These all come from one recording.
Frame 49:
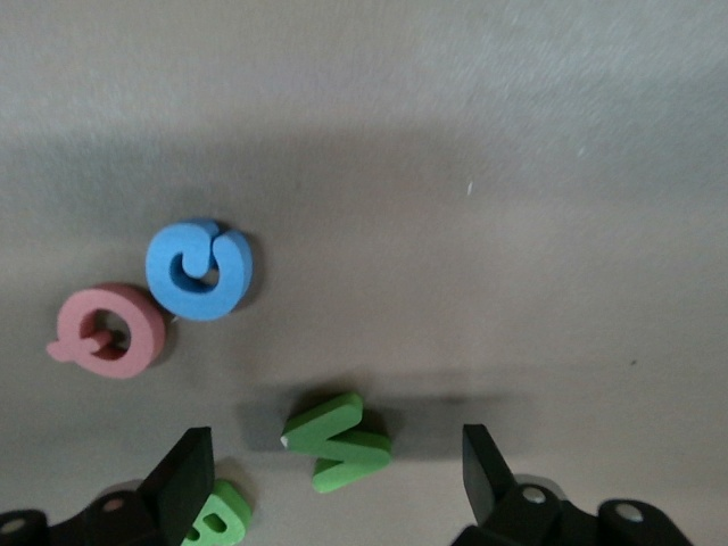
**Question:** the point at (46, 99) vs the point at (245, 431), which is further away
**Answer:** point at (245, 431)

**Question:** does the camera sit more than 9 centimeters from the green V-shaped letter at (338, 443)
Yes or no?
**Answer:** yes

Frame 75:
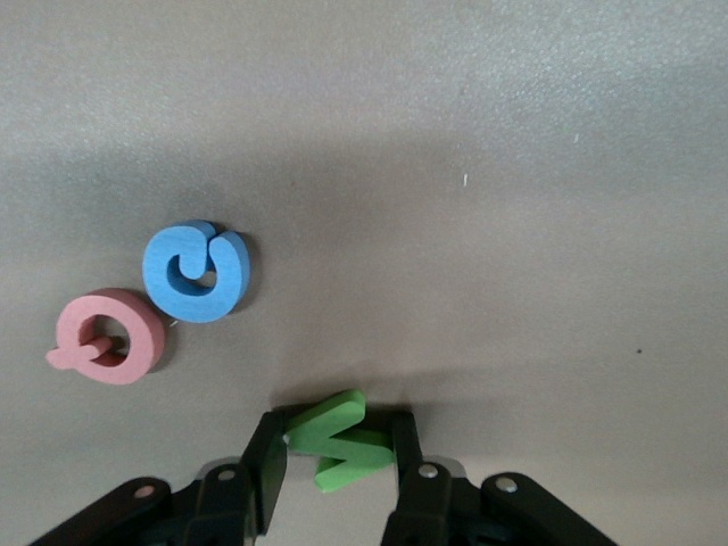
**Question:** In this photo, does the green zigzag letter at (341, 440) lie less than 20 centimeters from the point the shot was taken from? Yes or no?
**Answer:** yes

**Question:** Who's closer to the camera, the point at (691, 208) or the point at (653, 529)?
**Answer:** point at (691, 208)

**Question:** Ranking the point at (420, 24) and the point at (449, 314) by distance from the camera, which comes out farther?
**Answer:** point at (449, 314)

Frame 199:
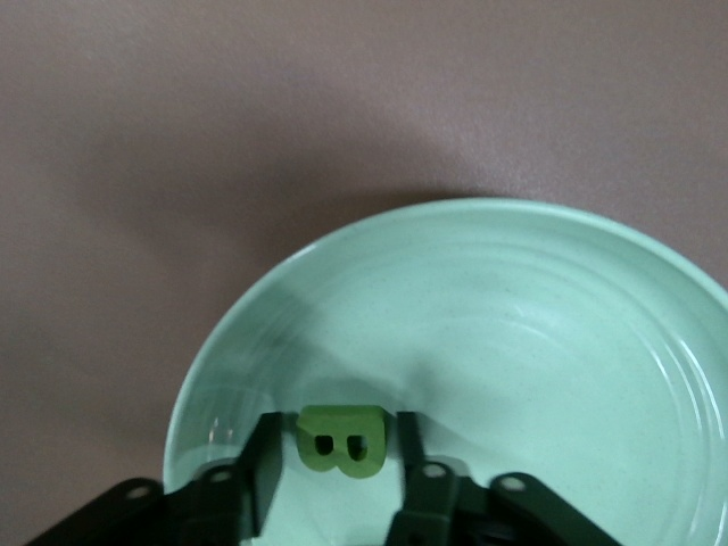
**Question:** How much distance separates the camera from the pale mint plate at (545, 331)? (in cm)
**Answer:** 14.9

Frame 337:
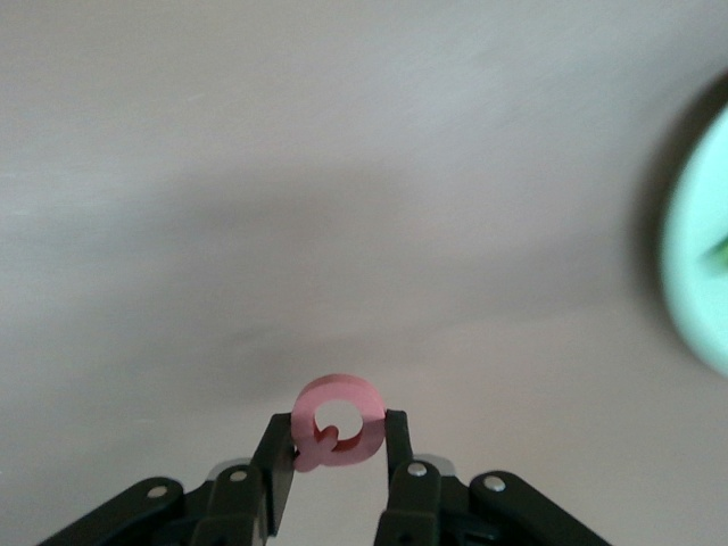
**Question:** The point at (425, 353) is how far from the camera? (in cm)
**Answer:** 26.9

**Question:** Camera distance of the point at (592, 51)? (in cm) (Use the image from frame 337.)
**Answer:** 22.4

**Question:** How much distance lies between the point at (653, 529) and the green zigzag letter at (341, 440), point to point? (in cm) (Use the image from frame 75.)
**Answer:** 12.3

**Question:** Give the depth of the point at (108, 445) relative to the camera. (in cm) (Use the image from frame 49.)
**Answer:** 16.8

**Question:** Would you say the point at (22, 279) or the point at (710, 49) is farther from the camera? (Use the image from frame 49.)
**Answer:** point at (22, 279)

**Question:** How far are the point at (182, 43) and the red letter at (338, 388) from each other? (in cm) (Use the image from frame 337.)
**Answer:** 19.2

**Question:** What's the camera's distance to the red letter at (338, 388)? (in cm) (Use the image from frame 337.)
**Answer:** 14.5

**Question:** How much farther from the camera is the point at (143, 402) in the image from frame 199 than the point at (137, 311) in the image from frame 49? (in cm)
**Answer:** 2.2

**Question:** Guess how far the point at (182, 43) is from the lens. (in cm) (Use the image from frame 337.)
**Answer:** 22.1

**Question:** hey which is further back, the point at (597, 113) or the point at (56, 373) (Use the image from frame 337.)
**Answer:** point at (56, 373)

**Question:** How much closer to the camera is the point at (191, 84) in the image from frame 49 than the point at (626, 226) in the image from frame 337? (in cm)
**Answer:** 12.3

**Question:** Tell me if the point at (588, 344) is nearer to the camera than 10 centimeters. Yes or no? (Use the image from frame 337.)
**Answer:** no

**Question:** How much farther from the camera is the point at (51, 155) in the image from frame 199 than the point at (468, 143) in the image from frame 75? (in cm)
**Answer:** 2.0

